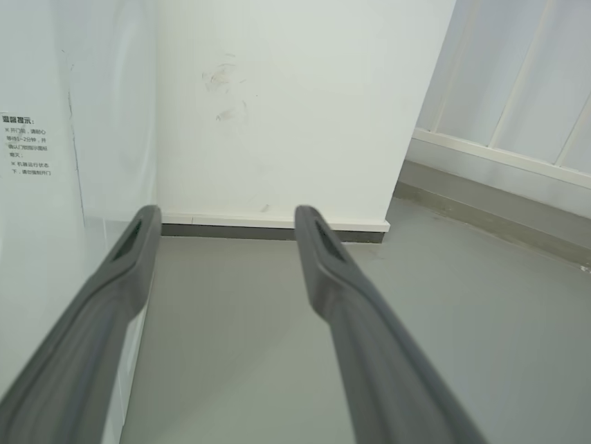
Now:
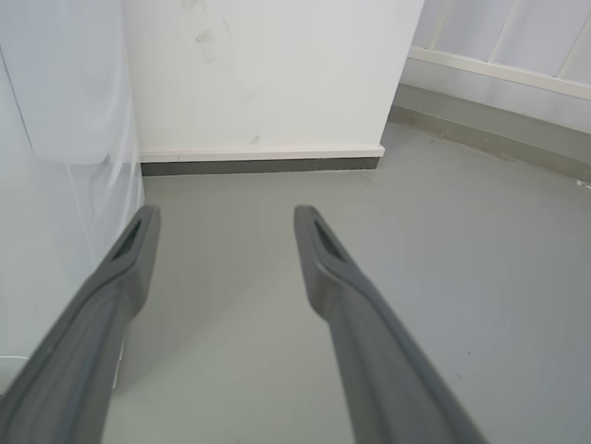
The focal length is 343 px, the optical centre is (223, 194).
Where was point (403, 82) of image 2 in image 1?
[408, 159]
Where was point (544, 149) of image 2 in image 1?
[546, 233]
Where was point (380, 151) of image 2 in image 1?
[386, 226]
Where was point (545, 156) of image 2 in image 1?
[547, 240]
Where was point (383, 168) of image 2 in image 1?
[389, 243]
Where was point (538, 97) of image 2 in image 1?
[538, 181]
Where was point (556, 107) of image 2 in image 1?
[557, 191]
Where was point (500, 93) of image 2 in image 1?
[502, 176]
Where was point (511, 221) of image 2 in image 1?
[514, 304]
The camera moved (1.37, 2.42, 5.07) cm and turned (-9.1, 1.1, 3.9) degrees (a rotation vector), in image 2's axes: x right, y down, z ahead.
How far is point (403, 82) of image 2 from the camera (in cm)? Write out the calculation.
Match in image 1: (408, 159)
Lens distortion: small
Without the rotation = (408, 159) rotated by (9.1, -1.1, -3.9) degrees = (401, 90)
Shift in y = 90 − 82 = 8 px, too small to triangulate
Depth ≈ 153.8 cm
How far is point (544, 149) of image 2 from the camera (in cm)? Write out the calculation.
Match in image 1: (546, 233)
Lens distortion: too large to triangulate
Depth ≈ 108.8 cm
